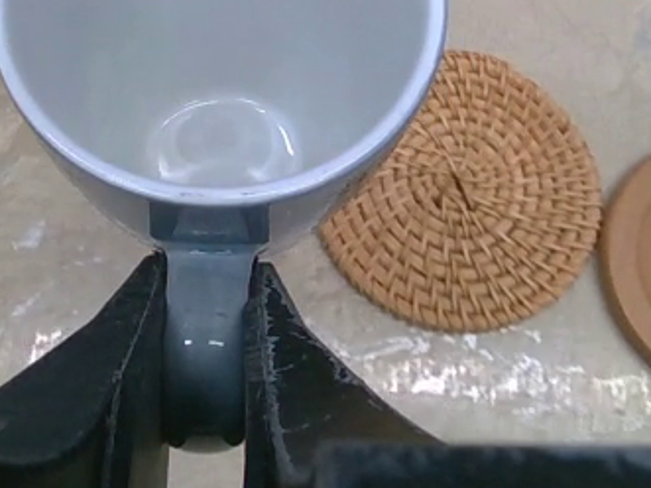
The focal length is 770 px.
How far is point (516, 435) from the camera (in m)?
0.236
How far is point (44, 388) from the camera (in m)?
0.085
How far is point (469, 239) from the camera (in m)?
0.253
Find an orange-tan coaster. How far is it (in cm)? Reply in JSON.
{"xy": [473, 227], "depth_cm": 25.5}
